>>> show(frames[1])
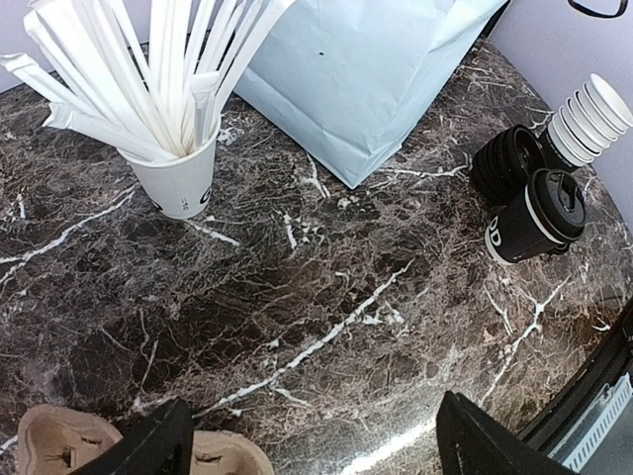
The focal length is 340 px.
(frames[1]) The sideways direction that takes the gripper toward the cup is right.
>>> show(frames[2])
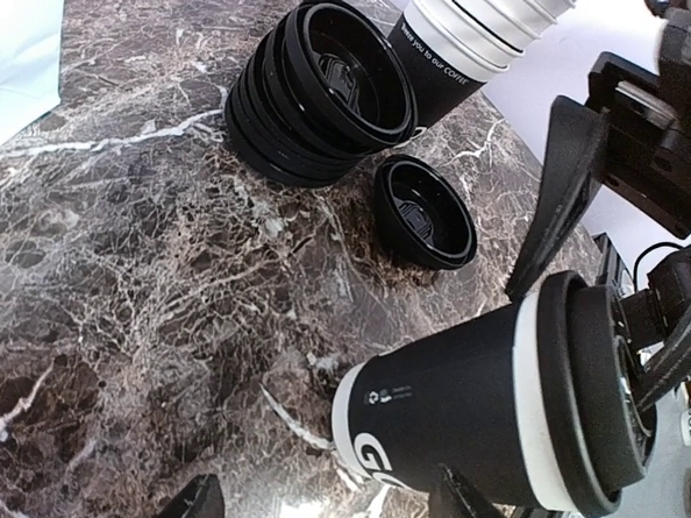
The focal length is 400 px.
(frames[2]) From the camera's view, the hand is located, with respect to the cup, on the left.
